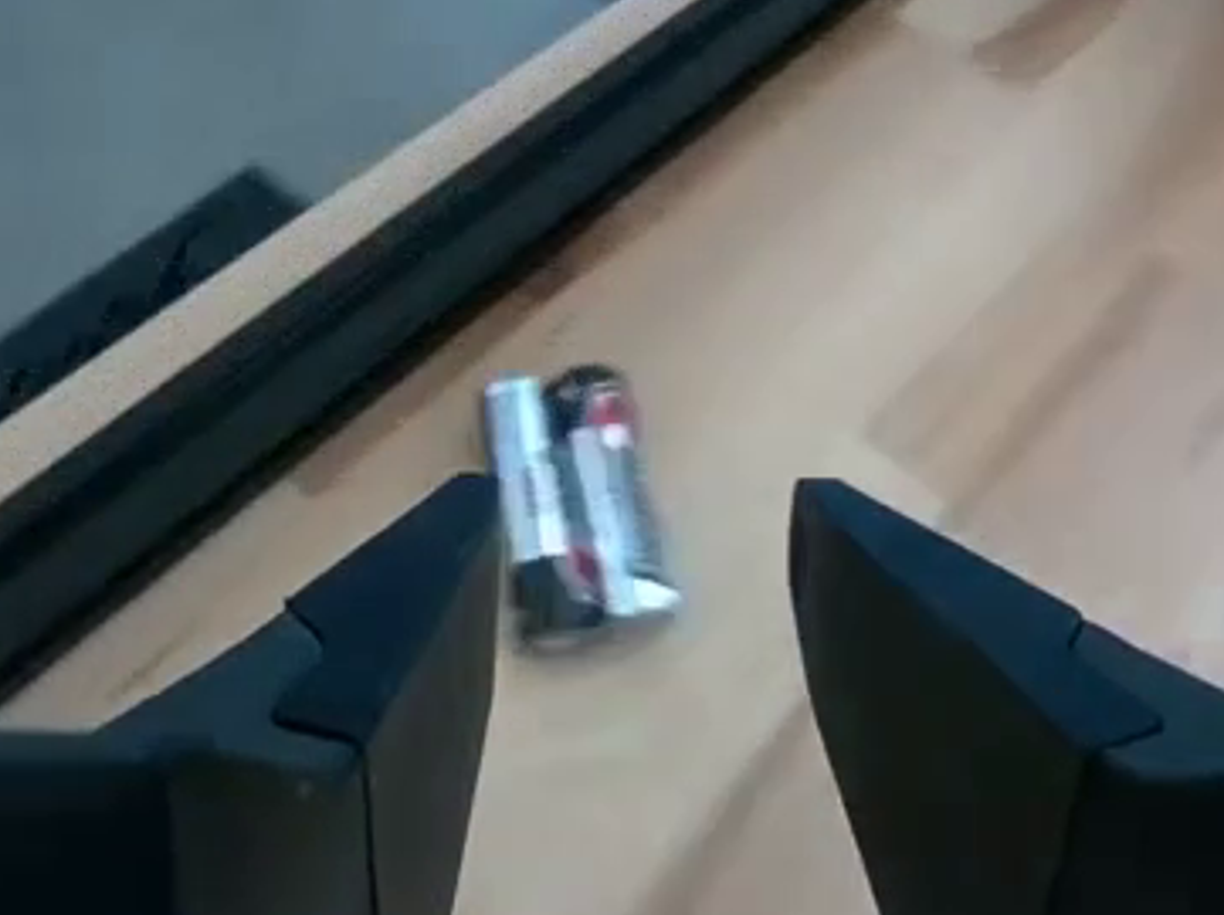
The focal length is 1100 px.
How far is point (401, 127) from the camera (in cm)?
137.8
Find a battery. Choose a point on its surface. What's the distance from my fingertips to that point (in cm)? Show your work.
Where the fingertips would meet: at (652, 530), depth ≈ 11.0 cm
Battery: at (557, 604), depth ≈ 18.5 cm
Ahead = object depth - fingertip depth = 18.5 - 11.0 = 7.5 cm
Right of the fingertips ≈ -0.9 cm
Down from the fingertips ≈ 2.6 cm
Total distance = sqrt(ahead^2 + right^2 + down^2) = sqrt(7.5^2 + (-0.9)^2 + 2.6^2) = 8.0 cm
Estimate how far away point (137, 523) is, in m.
0.185
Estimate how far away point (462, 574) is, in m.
0.082
